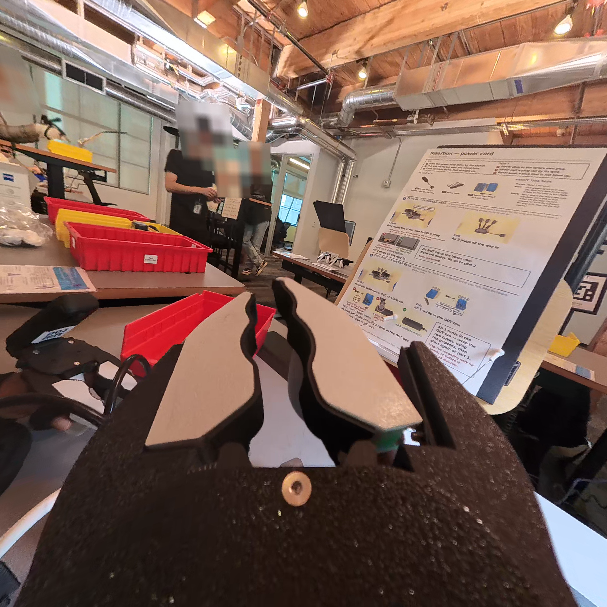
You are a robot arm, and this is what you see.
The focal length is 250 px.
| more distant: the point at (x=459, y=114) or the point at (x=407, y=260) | the point at (x=459, y=114) |
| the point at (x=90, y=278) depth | 0.7 m |
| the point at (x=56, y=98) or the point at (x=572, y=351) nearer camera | the point at (x=572, y=351) |
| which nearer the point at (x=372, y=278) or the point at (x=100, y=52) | the point at (x=372, y=278) |
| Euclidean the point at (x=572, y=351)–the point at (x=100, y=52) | 7.0 m |
